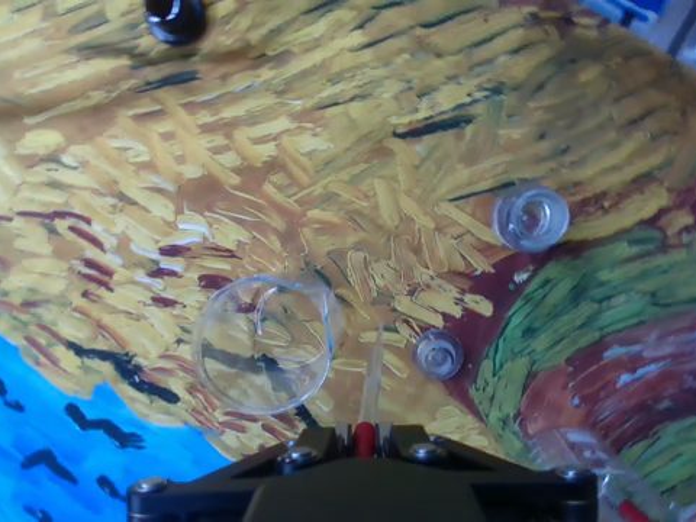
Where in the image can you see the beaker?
(268, 344)

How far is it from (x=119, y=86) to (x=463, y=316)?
311 millimetres

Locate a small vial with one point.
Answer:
(441, 355)

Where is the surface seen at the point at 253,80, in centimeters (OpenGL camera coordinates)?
(-7.1, 13.5, -49.2)

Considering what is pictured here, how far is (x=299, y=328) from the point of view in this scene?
0.502 m

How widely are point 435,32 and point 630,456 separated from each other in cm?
34.7

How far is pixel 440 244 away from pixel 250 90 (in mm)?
183

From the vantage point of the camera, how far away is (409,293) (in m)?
0.493

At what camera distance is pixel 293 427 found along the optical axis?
50.6 centimetres

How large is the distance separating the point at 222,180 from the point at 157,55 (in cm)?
10.4

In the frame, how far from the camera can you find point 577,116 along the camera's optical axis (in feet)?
1.561

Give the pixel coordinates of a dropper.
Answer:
(370, 395)

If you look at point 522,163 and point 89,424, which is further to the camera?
point 89,424

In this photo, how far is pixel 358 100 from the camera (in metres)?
0.488

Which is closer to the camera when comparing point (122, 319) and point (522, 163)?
point (522, 163)

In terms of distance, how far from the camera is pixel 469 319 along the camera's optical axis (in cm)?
49.1

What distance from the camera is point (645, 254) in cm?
47.7

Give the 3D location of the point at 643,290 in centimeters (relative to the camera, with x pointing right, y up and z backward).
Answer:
(21.9, -2.2, -47.9)

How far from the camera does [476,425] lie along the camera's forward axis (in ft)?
1.623
